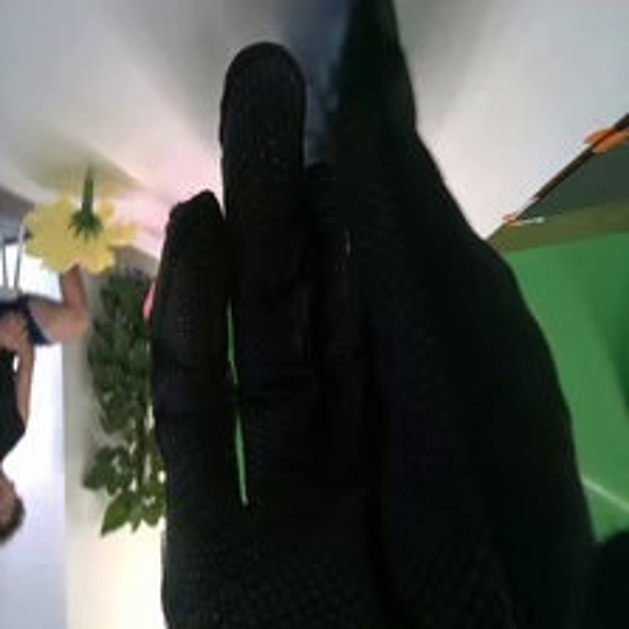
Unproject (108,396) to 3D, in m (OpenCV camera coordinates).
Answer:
(-1.717, 0.383, 2.647)

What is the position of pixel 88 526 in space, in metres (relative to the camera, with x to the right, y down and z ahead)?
(-1.786, 0.941, 2.509)

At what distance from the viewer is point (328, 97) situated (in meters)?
0.122

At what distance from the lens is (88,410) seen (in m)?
2.606

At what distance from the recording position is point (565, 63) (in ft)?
0.409

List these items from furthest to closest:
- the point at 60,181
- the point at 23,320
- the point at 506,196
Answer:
the point at 23,320 > the point at 506,196 > the point at 60,181

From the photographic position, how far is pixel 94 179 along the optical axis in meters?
0.149

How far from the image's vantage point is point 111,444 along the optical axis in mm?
2675

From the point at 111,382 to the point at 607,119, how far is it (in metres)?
3.105

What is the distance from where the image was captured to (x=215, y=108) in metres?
0.123

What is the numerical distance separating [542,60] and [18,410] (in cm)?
276.8

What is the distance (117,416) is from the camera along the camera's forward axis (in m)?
2.639

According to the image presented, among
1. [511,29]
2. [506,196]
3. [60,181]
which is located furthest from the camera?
[506,196]

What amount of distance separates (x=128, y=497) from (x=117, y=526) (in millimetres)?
144

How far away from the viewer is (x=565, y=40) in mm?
115

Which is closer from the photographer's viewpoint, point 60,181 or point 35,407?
point 60,181

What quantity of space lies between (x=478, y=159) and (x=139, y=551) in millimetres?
3407

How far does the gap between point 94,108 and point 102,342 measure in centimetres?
307.1

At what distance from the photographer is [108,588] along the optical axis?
102.15 inches

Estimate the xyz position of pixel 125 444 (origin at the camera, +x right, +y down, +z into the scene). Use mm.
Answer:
(-1610, 621, 2705)

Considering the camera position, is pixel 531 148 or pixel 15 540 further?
pixel 15 540

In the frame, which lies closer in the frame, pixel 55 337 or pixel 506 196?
pixel 506 196

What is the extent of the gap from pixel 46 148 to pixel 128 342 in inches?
116.04
